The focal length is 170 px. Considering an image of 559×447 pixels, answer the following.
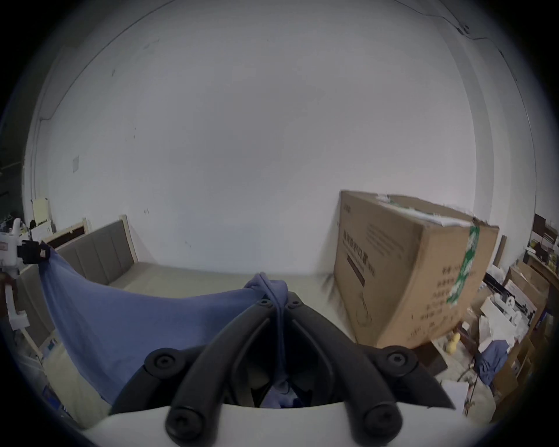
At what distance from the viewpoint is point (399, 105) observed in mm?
653

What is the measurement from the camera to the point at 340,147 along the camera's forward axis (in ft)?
2.541

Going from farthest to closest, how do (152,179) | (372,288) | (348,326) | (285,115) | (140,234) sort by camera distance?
(140,234)
(152,179)
(285,115)
(348,326)
(372,288)

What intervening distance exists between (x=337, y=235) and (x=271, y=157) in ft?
1.866

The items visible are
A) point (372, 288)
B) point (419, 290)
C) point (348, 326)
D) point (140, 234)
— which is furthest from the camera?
point (140, 234)

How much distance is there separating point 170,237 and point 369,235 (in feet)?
3.702

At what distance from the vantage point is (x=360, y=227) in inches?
23.65

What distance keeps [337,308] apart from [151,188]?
4.226ft

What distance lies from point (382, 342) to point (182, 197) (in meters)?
1.164

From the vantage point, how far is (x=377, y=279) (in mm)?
444

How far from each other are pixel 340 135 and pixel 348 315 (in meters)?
0.885

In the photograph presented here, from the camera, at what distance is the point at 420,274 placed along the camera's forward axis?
28.5 centimetres

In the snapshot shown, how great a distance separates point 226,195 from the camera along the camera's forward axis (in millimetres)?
870

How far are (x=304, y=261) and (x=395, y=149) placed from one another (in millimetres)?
869

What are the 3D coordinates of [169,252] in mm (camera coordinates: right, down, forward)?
(-768, 202, 987)

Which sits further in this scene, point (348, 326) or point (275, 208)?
point (275, 208)

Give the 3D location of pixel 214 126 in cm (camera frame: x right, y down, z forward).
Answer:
(-35.6, -53.0, 76.0)

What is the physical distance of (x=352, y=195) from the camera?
2.294ft

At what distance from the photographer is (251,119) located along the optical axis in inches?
29.44

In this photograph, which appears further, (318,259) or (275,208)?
(318,259)

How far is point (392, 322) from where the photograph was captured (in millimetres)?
334

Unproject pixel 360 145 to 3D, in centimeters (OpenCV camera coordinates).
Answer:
(43.4, -42.3, 76.2)
